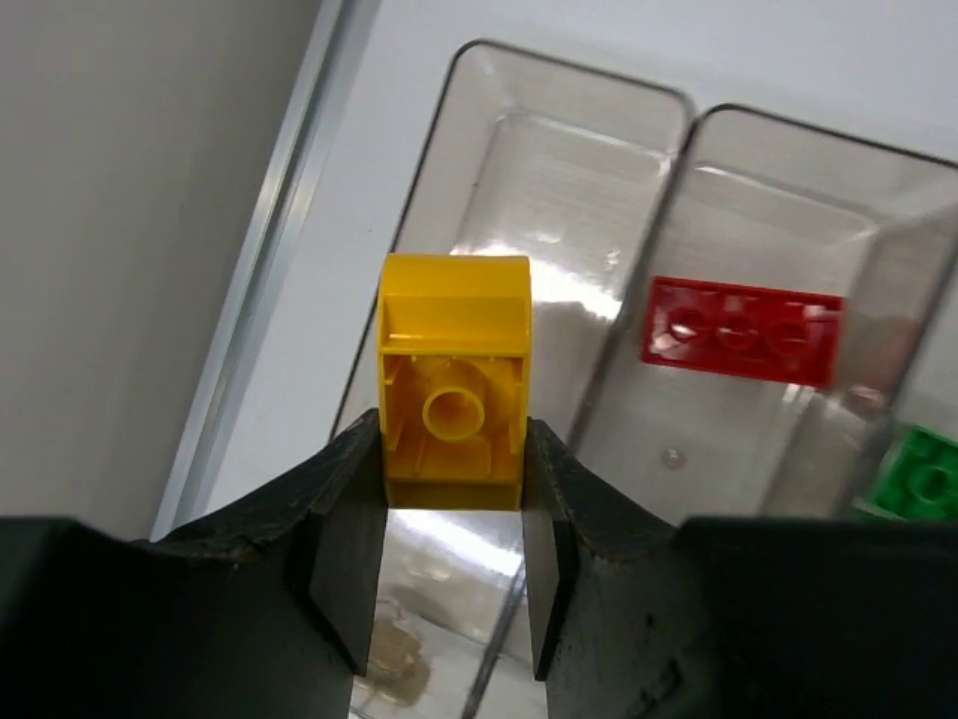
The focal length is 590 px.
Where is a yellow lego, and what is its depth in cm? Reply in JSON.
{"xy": [454, 330], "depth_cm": 12.2}
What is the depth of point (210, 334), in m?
0.311
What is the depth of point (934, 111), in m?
0.210
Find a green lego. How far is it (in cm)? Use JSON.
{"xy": [919, 483], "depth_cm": 19.4}
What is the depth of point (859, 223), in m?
0.215
